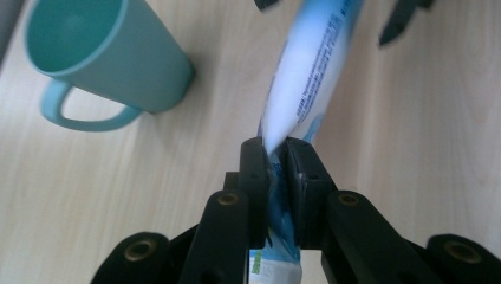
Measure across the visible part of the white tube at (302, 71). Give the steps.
Actual span: about 2.6 cm
Edge pixels: (279, 64), (335, 83)
Apparent span = sqrt((335 - 279)^2 + (83 - 64)^2) = 59 px
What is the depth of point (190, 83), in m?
0.256
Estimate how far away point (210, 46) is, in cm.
26.0
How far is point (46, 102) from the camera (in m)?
0.179
